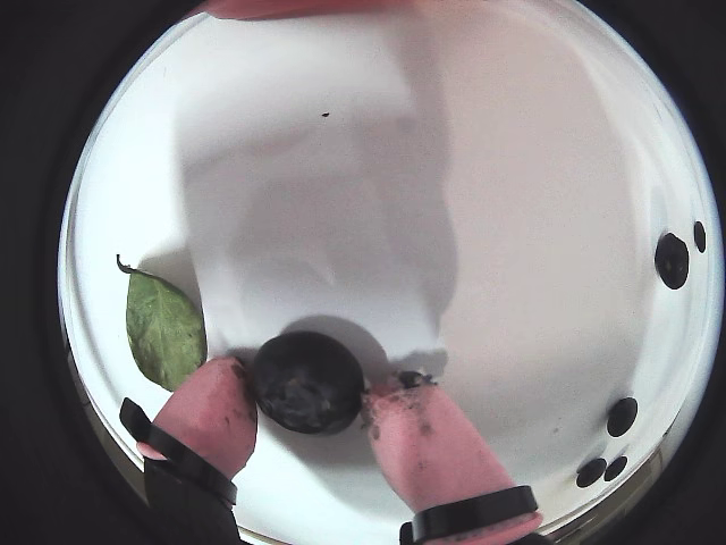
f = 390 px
The camera sees the white sheet at column 477, row 170 at a depth of 11.1 cm.
The camera's distance to point column 288, row 118 comes out to 10.7 cm.
From where the picture was taken, point column 598, row 152 is about 11.2 cm away.
The straight-line distance between the white sheet at column 477, row 170 and point column 244, row 220 is 6.7 cm.
In this image, the depth of point column 178, row 86 is roughly 10.5 cm.
The estimated depth of point column 244, row 220 from the camera is 11.1 cm.
The camera's distance to point column 229, row 236 comes out to 11.1 cm.
